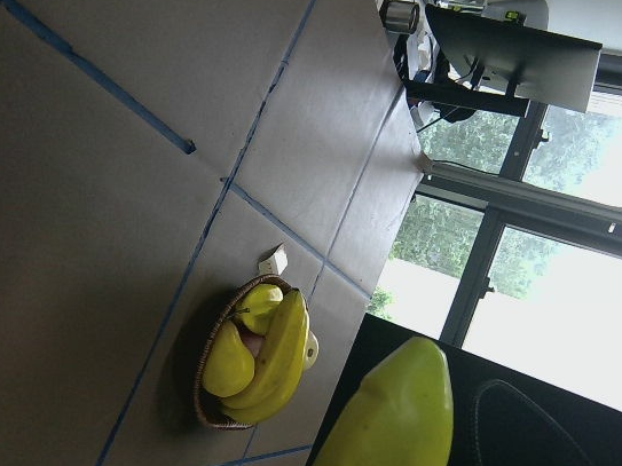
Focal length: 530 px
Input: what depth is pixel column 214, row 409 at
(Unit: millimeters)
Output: 753 mm
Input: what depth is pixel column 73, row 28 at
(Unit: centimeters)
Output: 42.3 cm
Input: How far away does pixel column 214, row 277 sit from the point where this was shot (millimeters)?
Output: 707 mm
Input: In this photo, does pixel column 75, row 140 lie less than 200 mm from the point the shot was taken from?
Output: nope
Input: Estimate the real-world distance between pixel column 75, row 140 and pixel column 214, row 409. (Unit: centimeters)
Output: 44.8 cm
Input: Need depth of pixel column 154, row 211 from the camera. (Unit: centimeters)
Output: 56.8 cm
